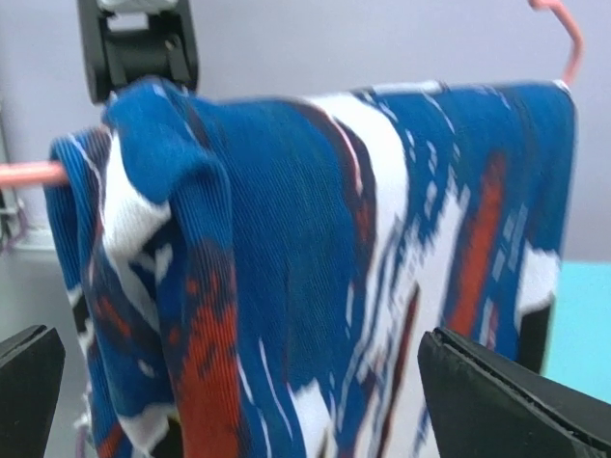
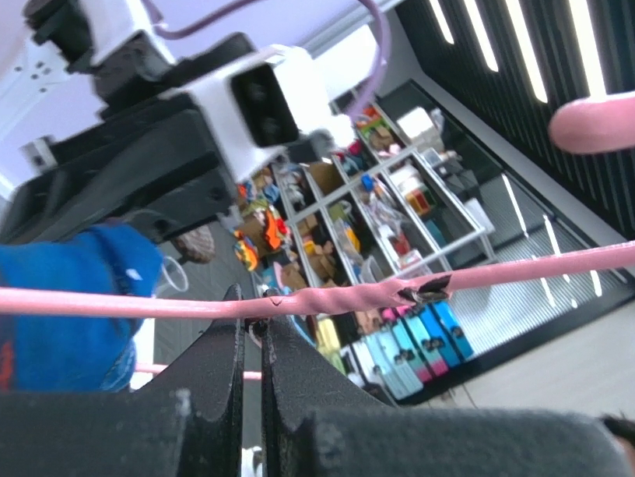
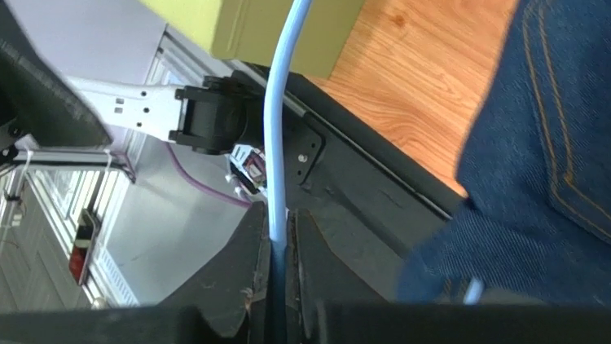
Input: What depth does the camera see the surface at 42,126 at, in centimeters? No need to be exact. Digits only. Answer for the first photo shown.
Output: 70
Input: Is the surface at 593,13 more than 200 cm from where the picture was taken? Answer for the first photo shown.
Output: No.
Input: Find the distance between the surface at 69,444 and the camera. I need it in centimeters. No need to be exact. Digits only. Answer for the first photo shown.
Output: 53
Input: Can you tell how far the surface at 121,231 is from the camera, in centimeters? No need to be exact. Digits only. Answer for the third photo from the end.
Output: 14
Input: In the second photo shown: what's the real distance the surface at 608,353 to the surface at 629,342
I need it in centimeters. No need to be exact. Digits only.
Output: 15
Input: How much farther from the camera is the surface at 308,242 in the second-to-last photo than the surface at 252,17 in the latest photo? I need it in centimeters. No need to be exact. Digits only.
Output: 447
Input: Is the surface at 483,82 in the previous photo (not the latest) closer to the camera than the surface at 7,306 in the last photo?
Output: No.
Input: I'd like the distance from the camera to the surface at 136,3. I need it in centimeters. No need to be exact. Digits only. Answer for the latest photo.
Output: 82
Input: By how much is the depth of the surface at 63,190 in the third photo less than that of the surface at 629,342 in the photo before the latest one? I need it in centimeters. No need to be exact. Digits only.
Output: 262
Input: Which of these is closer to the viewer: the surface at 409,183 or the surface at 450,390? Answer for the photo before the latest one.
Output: surface at 450,390
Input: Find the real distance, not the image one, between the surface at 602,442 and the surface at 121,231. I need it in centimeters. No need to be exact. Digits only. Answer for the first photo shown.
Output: 10
